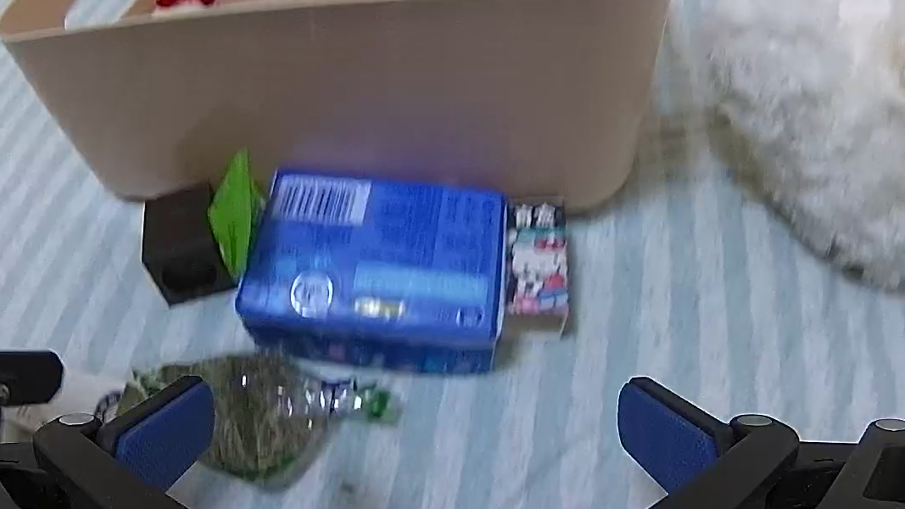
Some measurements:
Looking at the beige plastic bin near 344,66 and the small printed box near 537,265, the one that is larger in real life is the beige plastic bin.
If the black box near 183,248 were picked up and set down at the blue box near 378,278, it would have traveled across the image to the right.
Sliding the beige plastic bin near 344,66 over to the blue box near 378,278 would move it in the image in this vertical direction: down.
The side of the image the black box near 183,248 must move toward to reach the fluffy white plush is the right.
